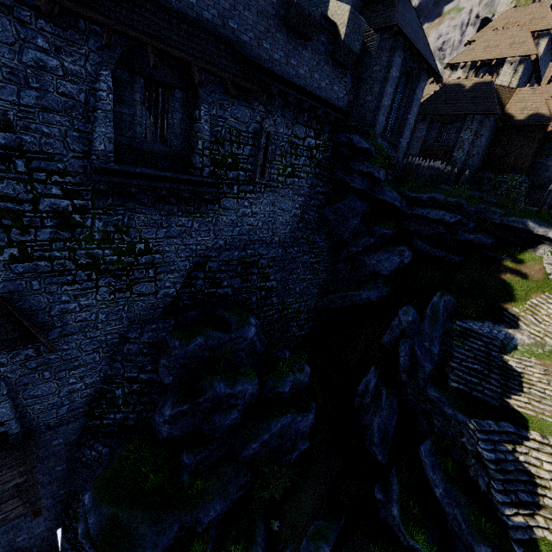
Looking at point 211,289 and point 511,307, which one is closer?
point 211,289

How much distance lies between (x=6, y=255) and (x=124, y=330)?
15.1 ft

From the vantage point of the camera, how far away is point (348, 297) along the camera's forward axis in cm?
1816

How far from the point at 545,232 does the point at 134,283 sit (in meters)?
24.2

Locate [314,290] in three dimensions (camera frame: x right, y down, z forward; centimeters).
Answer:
(251, 93, 1806)

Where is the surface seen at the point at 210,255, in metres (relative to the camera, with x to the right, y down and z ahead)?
(-2.98, -0.92, 12.46)

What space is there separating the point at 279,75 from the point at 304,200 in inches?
236

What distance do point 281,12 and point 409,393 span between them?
729 inches

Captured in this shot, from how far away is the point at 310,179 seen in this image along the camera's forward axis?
1517cm

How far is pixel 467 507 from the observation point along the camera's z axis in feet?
34.4

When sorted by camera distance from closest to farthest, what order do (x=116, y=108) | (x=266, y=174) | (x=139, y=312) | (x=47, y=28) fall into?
(x=47, y=28) → (x=116, y=108) → (x=139, y=312) → (x=266, y=174)

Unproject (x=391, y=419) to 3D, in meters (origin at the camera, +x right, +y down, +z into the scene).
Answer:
(6.06, 7.56, 14.52)

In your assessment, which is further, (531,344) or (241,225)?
(531,344)

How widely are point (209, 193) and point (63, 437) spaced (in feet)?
37.3

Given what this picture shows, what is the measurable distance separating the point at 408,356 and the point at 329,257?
7416mm

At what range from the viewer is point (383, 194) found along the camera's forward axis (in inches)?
686

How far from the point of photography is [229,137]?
36.4 ft

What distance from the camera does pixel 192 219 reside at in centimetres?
1136

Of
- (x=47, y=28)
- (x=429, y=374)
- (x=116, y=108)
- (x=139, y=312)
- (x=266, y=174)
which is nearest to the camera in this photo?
(x=47, y=28)

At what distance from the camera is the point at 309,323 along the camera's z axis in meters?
18.6

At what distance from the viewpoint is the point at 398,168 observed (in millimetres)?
20672

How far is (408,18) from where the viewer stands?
53.0 ft

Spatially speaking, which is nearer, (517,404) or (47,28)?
(47,28)
